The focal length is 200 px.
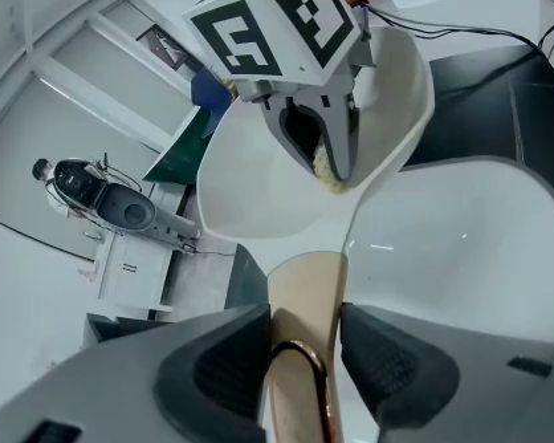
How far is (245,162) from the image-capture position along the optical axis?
1.044 ft

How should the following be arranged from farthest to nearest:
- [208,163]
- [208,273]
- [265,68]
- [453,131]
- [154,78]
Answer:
[154,78] → [208,273] → [208,163] → [453,131] → [265,68]

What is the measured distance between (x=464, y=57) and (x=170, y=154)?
7.533 ft

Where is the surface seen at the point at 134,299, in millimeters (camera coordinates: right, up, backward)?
(-1442, -787, -1784)

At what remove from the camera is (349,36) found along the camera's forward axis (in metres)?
0.091

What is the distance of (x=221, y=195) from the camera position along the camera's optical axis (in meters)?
0.275

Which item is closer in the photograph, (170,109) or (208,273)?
(208,273)

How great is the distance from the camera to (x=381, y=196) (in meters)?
0.196

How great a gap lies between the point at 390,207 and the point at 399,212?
1.1 cm

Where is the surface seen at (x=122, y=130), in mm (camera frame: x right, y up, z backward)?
(-2022, 1123, -2147)

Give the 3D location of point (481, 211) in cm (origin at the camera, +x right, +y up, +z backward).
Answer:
(18.5, 0.6, -12.8)

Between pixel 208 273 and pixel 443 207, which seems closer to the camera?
pixel 443 207

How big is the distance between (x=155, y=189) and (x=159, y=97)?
1.321m

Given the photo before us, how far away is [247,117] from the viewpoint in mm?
320

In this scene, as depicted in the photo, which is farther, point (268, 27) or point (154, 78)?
point (154, 78)

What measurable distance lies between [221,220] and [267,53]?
18.1 cm

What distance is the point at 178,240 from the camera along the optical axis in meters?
2.148

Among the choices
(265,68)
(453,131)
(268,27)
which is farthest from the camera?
(453,131)

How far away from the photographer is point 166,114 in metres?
2.476

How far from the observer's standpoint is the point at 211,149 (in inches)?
11.94

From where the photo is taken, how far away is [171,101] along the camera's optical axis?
249.9 cm

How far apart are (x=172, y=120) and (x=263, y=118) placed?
2951 mm

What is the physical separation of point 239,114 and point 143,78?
314.4 cm
